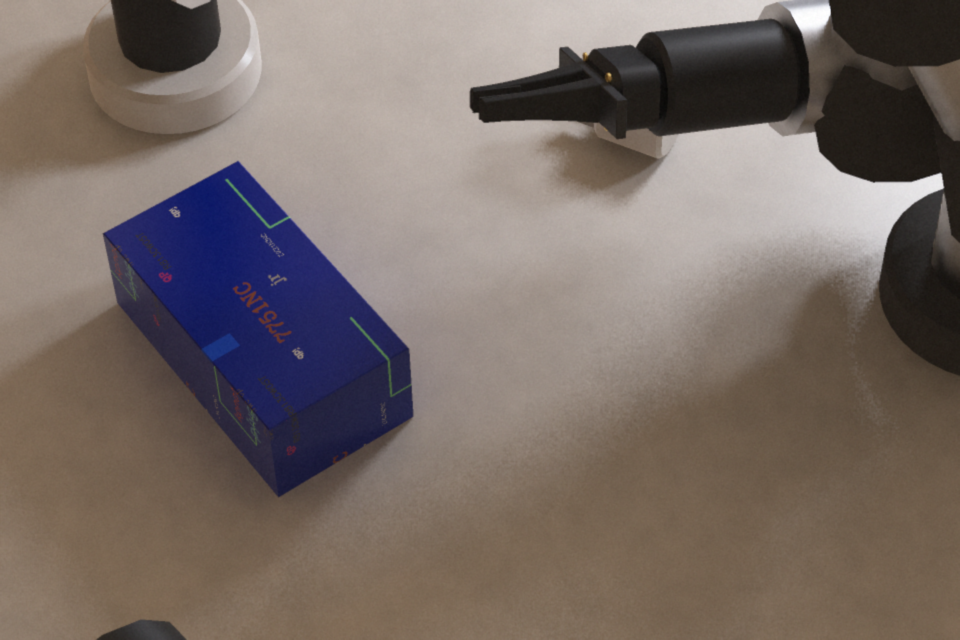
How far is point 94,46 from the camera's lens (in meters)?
1.542

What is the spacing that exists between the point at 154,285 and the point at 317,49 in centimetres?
26.6

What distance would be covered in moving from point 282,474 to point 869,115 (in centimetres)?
37.8

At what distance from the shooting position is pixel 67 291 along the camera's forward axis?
4.810ft

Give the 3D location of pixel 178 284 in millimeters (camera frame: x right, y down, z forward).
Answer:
(-169, -20, 1384)

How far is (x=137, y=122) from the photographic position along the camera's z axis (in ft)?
5.032

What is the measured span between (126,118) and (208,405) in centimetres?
23.0

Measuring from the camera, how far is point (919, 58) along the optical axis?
3.990ft

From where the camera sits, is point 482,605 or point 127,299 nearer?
point 482,605

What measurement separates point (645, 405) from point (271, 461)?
0.717 feet

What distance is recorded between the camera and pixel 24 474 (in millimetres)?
1385

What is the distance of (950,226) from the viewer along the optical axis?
131.7cm

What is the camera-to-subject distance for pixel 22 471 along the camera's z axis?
54.58 inches

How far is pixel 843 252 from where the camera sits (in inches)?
58.07

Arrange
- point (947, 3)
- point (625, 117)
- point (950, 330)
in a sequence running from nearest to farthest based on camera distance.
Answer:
point (947, 3) < point (625, 117) < point (950, 330)

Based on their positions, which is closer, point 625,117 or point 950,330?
point 625,117

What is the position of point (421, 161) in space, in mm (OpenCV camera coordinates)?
(-36, -98, 1525)

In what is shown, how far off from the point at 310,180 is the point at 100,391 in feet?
0.644

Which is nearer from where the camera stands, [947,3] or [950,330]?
[947,3]

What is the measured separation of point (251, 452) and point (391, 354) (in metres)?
0.098

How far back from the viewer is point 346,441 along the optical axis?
4.518 feet

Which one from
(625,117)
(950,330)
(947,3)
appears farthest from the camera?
(950,330)

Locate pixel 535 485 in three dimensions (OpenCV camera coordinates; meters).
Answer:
(0.031, 0.092, 1.375)
